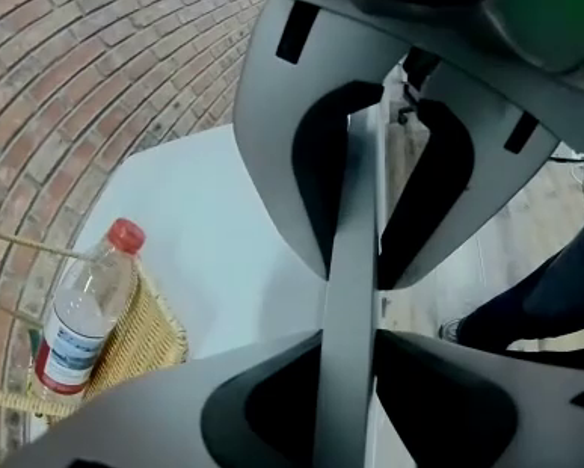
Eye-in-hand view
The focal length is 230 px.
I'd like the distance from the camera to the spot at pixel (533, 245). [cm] 63.8 cm
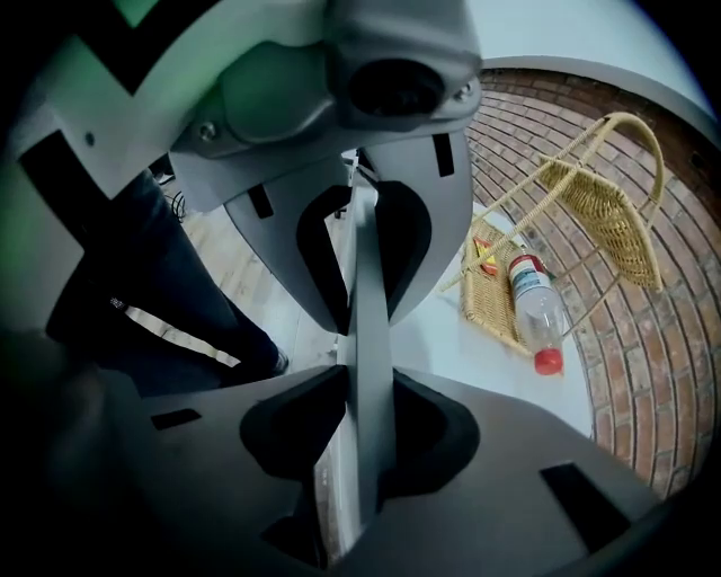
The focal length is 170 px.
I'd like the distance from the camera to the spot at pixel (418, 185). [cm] 6.9 cm
